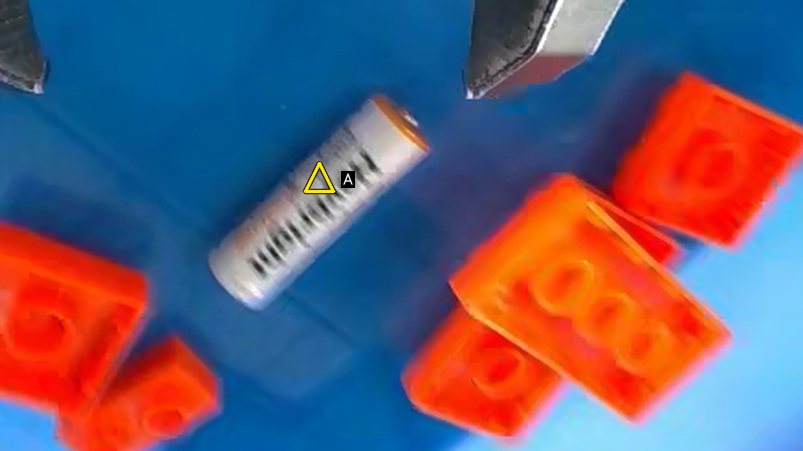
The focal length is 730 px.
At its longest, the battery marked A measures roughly 5.0 centimeters.
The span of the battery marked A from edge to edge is 1.6 centimeters.
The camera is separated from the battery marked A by 14.2 centimeters.
